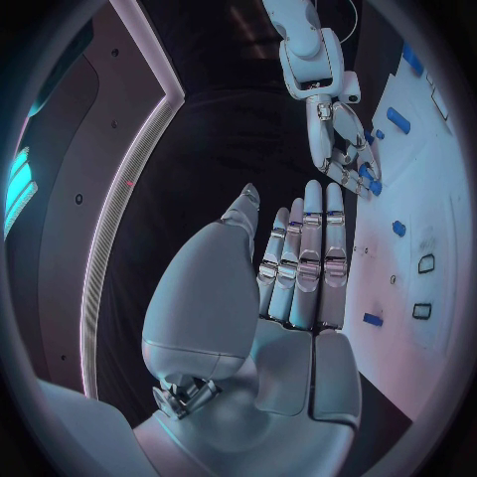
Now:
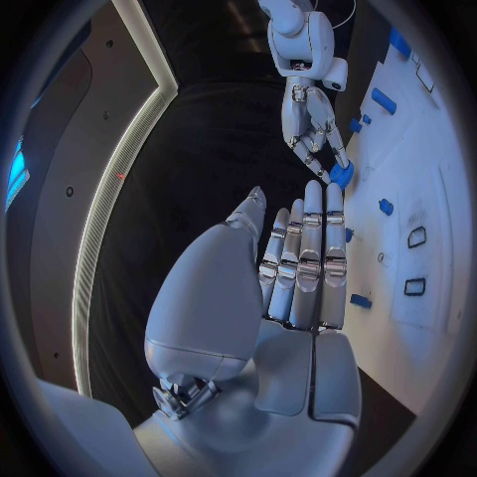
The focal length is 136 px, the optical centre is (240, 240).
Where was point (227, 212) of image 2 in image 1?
hidden
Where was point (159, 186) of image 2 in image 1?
[168, 194]
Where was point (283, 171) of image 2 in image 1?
[293, 179]
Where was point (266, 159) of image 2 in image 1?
[276, 167]
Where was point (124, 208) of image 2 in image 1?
[133, 215]
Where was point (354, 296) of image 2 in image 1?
[366, 315]
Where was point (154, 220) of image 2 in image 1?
[164, 228]
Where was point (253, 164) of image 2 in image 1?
[263, 172]
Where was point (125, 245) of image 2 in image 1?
[135, 253]
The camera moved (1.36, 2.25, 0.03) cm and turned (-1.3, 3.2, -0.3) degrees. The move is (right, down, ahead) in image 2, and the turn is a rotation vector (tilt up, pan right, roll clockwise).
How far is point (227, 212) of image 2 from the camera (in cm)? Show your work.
Same point in image 1: hidden, so can't triangulate
Depth by eye: about 65.4 cm
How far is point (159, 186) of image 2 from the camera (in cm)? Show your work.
Same point in image 1: (168, 194)
Lens distortion: too large to triangulate
Depth by eye: about 76.0 cm
